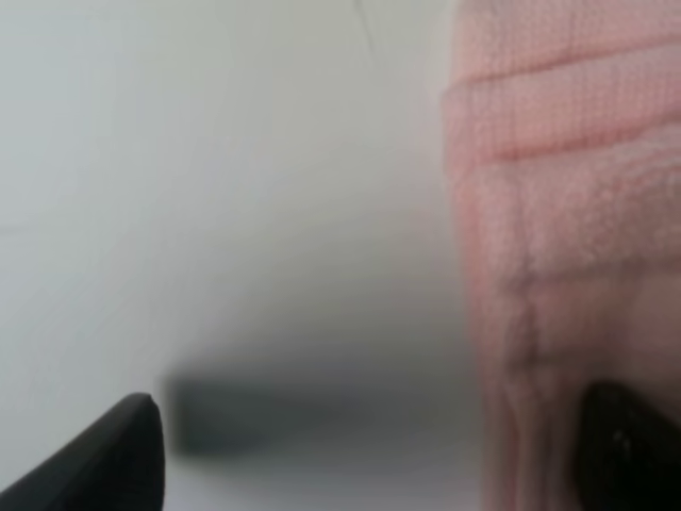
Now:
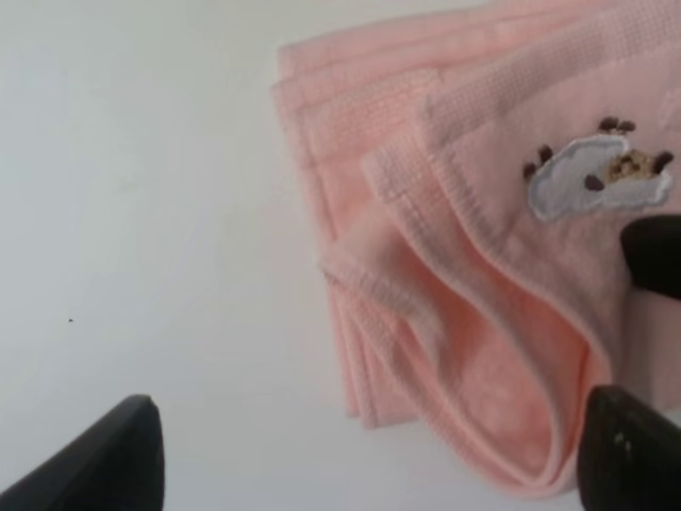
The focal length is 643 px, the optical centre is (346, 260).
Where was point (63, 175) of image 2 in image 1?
out of view
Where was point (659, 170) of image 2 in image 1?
out of view
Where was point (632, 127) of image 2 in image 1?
out of view
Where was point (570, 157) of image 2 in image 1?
out of view
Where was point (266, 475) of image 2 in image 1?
out of view
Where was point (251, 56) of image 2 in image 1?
out of view
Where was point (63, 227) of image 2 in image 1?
out of view
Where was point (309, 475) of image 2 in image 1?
out of view
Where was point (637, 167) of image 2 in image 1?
out of view
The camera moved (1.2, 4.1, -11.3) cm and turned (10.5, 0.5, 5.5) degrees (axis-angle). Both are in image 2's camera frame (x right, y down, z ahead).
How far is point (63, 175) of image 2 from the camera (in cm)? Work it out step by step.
In image 1: out of view, so can't triangulate
Depth ≈ 21.3 cm
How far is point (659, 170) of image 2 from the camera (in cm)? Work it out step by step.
In image 1: out of view, so can't triangulate
Depth ≈ 20.3 cm
